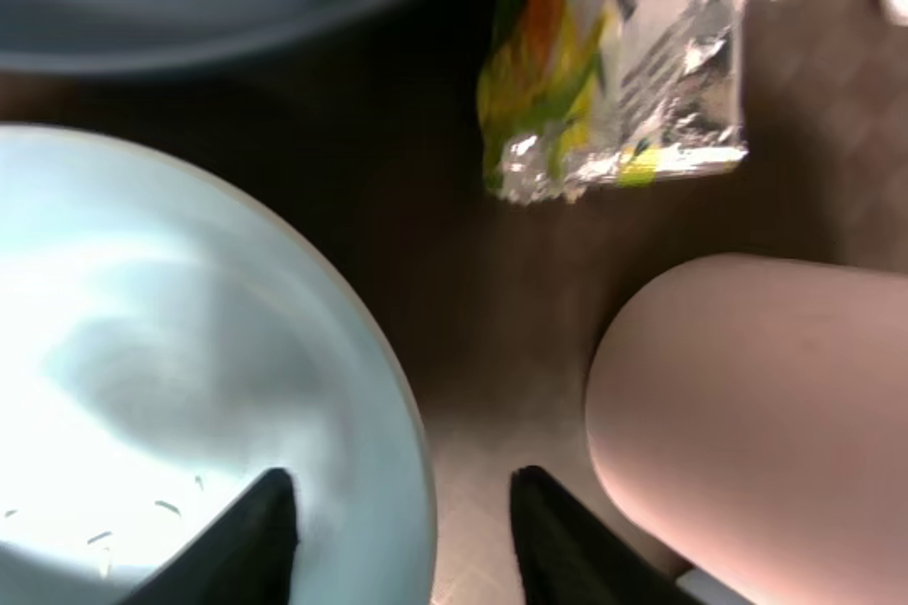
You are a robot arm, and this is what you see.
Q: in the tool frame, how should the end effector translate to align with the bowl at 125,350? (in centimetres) left: 5.6 and up: 1.5
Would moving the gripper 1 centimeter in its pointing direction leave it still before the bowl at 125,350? yes
